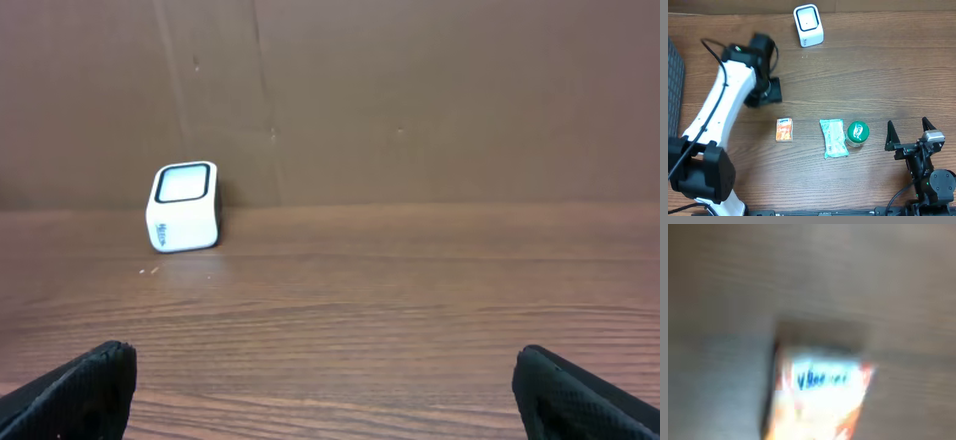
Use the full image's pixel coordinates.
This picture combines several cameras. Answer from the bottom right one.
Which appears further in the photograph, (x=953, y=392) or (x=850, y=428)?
(x=953, y=392)

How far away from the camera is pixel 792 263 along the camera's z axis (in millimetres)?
216

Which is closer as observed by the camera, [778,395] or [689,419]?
[778,395]

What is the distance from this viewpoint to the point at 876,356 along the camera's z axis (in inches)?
9.55

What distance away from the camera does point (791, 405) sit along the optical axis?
220mm

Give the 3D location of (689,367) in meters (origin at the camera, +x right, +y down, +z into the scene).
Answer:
(-0.075, 0.022, 0.228)

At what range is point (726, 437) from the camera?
24.9 cm

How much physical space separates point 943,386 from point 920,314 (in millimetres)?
55

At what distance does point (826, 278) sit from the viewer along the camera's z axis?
0.222 m

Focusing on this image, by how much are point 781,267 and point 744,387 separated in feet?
0.258

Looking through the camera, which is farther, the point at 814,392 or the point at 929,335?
the point at 929,335

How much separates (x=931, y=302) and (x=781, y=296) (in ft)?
0.291

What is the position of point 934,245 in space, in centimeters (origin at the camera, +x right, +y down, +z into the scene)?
(6.7, -4.7, 22.4)

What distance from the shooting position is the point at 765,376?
237mm

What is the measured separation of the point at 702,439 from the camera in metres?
0.247

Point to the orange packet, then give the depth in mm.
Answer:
(813, 415), 222 mm

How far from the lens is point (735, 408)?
9.54 inches

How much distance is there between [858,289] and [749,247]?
0.219 feet
